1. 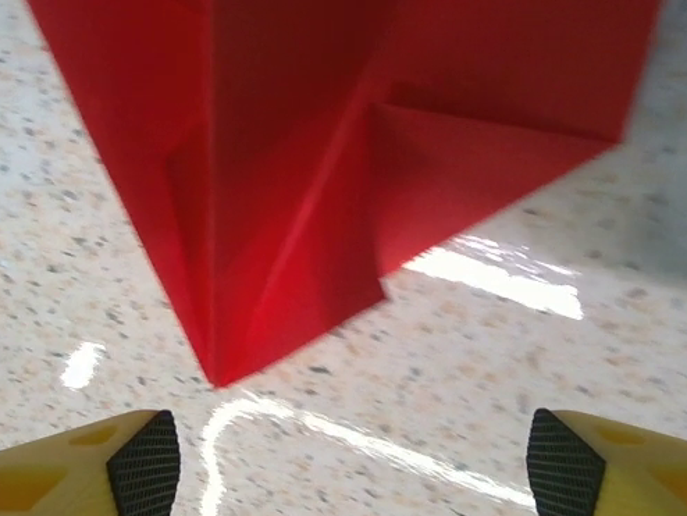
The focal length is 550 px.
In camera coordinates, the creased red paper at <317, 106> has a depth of 11.1 centimetres.
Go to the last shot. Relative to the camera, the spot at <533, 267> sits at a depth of 12.1 centimetres.
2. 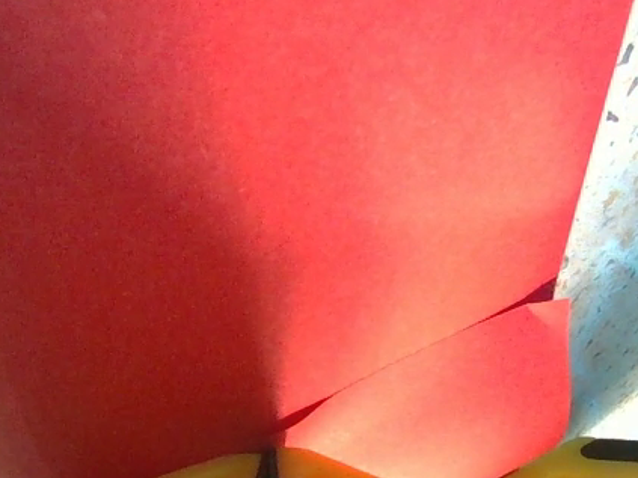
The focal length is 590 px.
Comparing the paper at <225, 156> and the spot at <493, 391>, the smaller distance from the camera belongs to the paper at <225, 156>.
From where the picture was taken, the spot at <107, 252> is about 5.7 centimetres away.
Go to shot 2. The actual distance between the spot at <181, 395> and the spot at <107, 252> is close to 2.4 centimetres.
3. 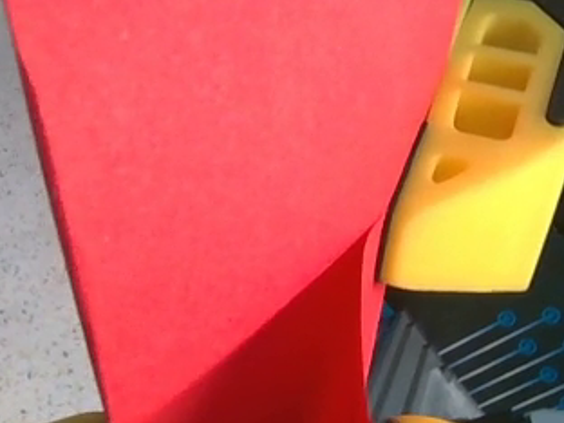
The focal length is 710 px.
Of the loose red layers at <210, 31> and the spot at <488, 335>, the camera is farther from the spot at <488, 335>.
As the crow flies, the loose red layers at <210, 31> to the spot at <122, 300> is 2.9 centimetres.
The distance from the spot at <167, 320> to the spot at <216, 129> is 2.1 centimetres.
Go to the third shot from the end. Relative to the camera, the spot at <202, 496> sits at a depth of 19.7 centimetres.
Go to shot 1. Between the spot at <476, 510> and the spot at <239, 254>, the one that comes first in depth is the spot at <239, 254>.
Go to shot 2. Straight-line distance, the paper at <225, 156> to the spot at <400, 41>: 2.3 centimetres.
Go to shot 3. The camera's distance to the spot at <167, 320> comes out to 7.4 centimetres.
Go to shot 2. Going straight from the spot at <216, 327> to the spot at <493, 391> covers 7.3 centimetres.
